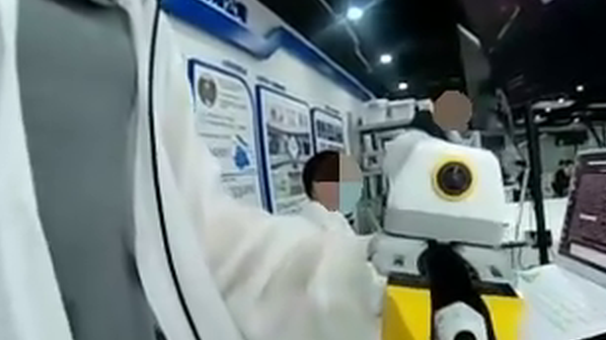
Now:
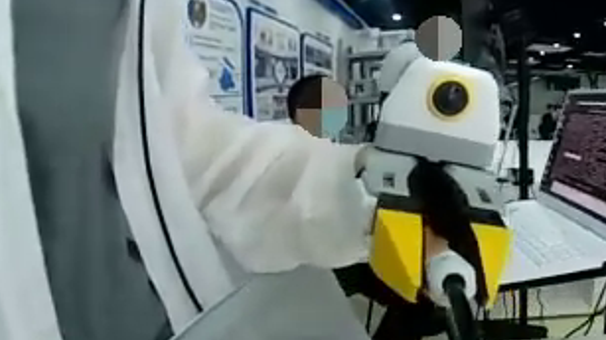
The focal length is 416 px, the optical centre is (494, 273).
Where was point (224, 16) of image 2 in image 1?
[234, 95]
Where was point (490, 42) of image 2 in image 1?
[496, 107]
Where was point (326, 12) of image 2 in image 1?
[334, 86]
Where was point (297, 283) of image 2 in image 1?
out of view
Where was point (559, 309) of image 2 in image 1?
out of view
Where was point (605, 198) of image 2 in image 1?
out of view
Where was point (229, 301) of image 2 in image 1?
out of view
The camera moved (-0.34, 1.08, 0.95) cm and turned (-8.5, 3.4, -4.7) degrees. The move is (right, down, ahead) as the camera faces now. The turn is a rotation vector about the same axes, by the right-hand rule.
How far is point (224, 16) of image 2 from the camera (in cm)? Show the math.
Match in image 1: (234, 95)
Lens distortion: too large to triangulate
Estimated depth ~ 162.4 cm
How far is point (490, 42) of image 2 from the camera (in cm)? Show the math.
Match in image 1: (496, 107)
Lens distortion: too large to triangulate
Estimated depth ~ 132.8 cm
